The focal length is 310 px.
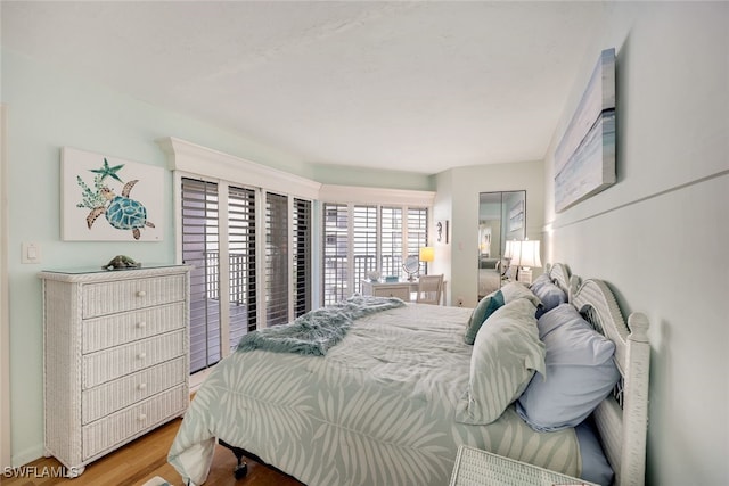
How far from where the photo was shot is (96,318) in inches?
72.9

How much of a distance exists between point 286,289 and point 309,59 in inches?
110

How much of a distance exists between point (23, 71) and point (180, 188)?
3.62ft

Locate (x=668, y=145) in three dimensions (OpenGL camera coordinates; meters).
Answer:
(0.86, 0.28, -0.87)

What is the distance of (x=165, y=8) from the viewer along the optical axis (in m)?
1.46

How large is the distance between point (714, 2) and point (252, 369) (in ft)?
6.81

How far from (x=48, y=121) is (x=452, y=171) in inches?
169

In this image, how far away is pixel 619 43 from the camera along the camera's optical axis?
50.6 inches

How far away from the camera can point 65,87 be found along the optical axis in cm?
202

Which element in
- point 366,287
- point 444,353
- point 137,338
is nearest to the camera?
point 444,353

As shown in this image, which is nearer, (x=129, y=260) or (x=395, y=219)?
(x=129, y=260)

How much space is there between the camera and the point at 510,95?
2.34m

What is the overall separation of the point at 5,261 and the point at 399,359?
235 centimetres

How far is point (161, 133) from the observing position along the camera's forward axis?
2.58 m

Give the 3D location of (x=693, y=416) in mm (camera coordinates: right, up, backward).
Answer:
(778, -410, -727)

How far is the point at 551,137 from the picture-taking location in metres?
3.25

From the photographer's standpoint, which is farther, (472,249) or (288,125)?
(472,249)

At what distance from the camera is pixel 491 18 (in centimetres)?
153

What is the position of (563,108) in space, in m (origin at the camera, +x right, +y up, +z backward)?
(1.64, 1.11, -2.54)

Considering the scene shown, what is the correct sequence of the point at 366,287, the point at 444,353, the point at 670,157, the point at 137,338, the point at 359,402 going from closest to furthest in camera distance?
the point at 670,157
the point at 359,402
the point at 444,353
the point at 137,338
the point at 366,287

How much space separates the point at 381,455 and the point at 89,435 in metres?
1.81

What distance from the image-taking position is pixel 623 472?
0.90 meters

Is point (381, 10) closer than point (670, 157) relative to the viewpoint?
No
